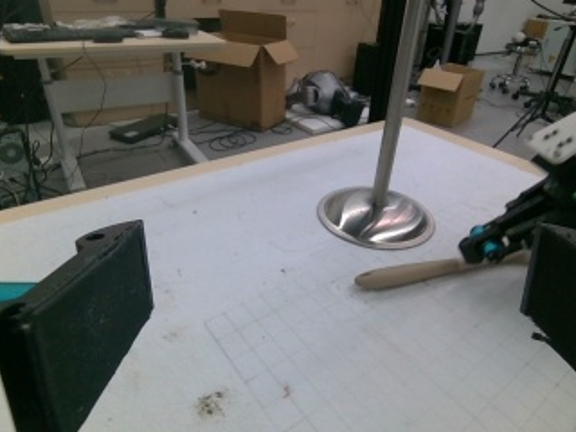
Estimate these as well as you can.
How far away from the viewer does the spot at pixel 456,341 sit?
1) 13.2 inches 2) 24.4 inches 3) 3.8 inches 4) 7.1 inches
1
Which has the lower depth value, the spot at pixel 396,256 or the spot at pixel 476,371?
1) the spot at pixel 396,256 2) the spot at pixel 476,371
2
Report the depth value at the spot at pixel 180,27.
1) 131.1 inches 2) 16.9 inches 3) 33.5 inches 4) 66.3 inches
4
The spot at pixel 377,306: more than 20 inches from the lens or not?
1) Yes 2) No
2
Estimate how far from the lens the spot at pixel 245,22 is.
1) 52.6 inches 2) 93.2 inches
2
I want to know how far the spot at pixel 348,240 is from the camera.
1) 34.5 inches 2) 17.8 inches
2
